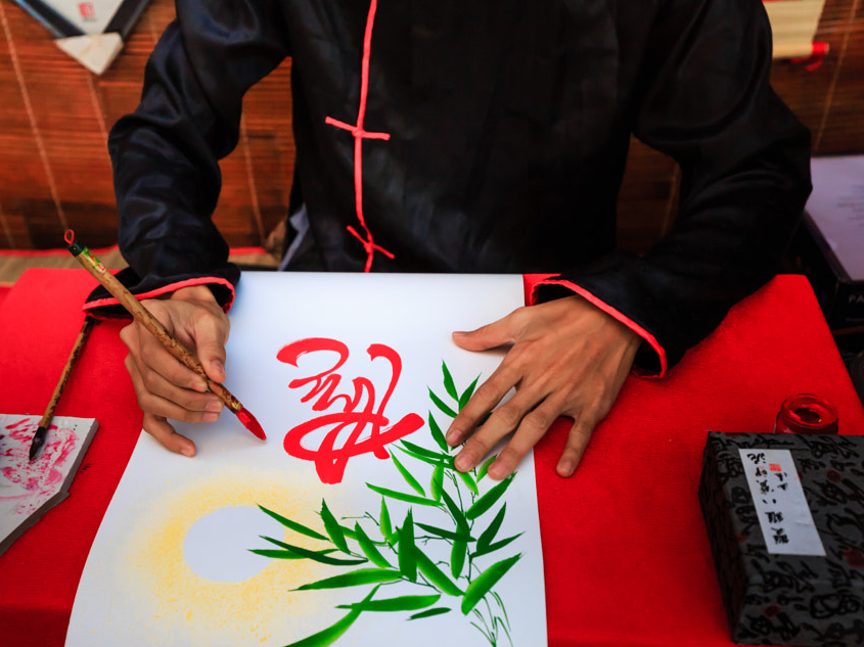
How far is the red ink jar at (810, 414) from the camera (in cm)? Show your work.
Edge pixels: (777, 414), (838, 416)
Real size across the line of sight ≈ 5.6 cm
Size in pixels = sqrt((838 - 777)^2 + (416 - 414)^2) = 61 px
Focal length ≈ 730 px
Depth = focal length * real size / size in pixels = 730 * 5.6 / 61 = 67.0 cm
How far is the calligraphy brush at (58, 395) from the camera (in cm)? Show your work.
Edge pixels: (91, 316), (29, 459)
Real size across the line of sight ≈ 16.3 cm
Size in pixels = sqrt((91 - 29)^2 + (459 - 316)^2) = 156 px
Depth = focal length * real size / size in pixels = 730 * 16.3 / 156 = 76.3 cm
